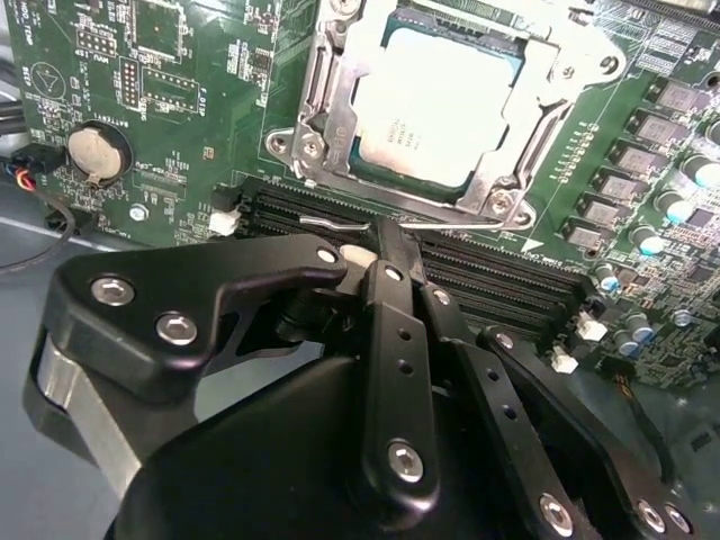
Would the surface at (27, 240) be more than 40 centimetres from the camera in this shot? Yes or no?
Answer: no
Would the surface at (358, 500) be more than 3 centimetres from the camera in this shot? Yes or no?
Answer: yes
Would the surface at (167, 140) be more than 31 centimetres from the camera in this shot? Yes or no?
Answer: no
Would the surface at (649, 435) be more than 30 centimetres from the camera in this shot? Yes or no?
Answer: no
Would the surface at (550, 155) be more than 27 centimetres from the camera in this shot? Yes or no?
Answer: no
